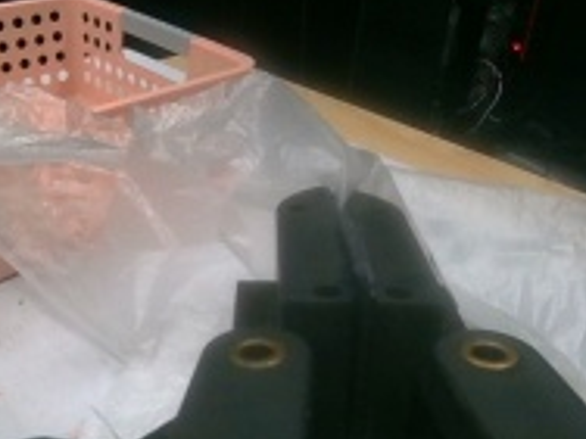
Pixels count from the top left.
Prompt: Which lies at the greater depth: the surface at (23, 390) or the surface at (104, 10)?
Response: the surface at (104, 10)

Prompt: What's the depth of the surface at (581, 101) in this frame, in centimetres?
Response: 184.0 centimetres

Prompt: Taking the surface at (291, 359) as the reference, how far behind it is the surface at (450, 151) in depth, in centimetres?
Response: 46.8 centimetres

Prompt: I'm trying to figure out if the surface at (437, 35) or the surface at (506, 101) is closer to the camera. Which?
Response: the surface at (437, 35)

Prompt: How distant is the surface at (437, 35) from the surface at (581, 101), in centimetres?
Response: 48.7 centimetres

